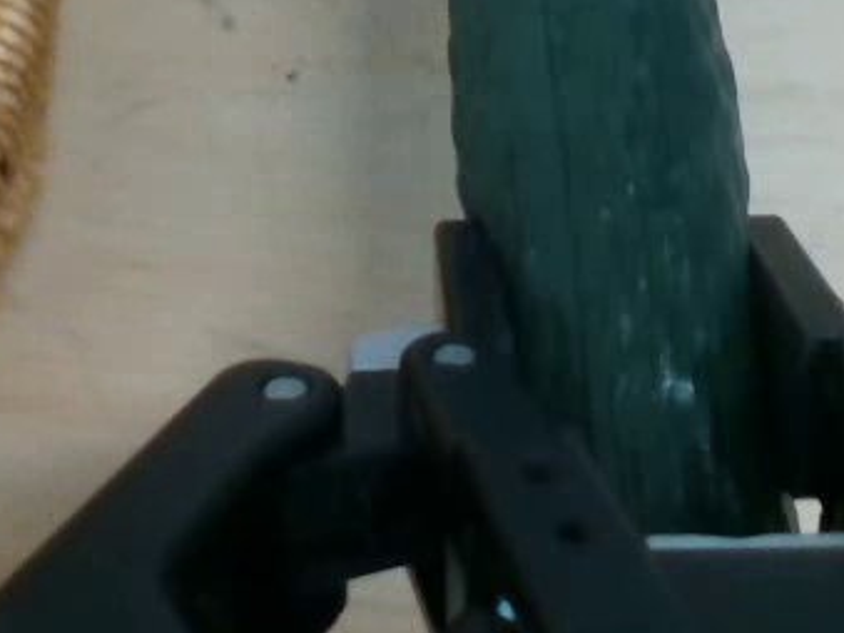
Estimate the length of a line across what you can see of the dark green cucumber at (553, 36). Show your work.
True size: about 3.3 cm
Edge pixels: (451, 49), (716, 18)
Size in pixels = sqrt((716 - 451)^2 + (49 - 18)^2) = 267 px
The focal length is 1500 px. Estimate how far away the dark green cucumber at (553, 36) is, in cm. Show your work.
Distance from the camera = focal length * true size / size in pixels = 1500 * 3.3 / 267 = 18.5 cm
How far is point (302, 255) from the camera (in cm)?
27.5
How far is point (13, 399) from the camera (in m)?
0.27
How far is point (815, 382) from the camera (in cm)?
15.1
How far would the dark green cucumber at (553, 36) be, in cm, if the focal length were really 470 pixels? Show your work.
Distance from the camera = focal length * true size / size in pixels = 470 * 3.3 / 267 = 5.8 cm
